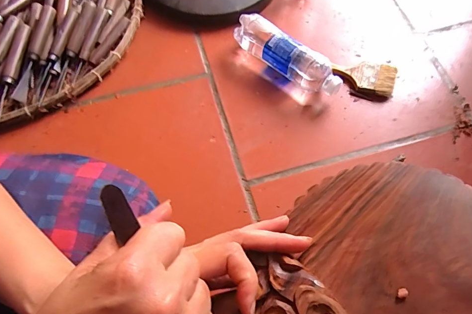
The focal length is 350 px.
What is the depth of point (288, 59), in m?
0.572
